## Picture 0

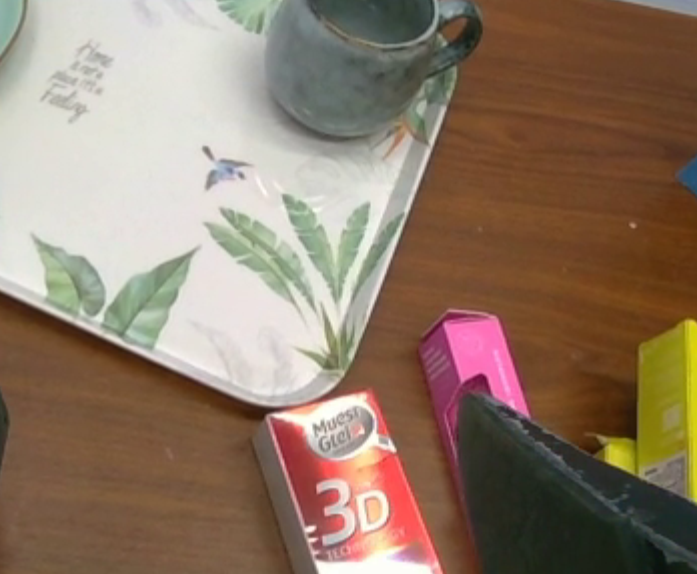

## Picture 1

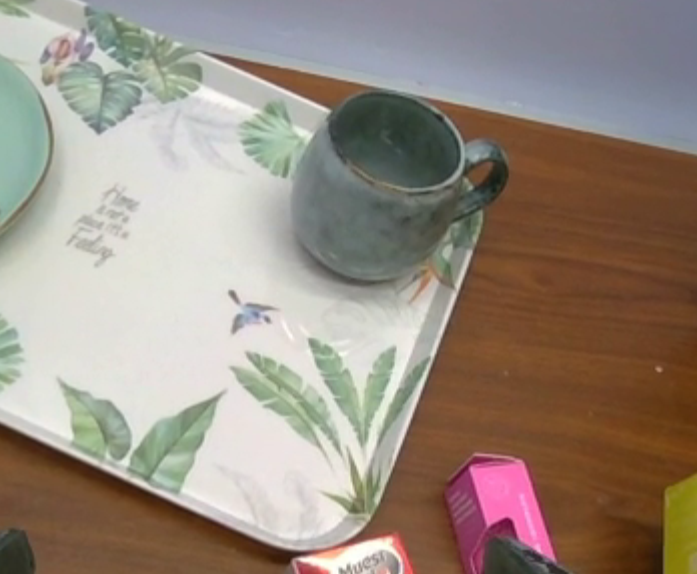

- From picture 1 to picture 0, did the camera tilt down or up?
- Down
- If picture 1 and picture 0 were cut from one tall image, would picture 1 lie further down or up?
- Up
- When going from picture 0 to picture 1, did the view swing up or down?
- Up
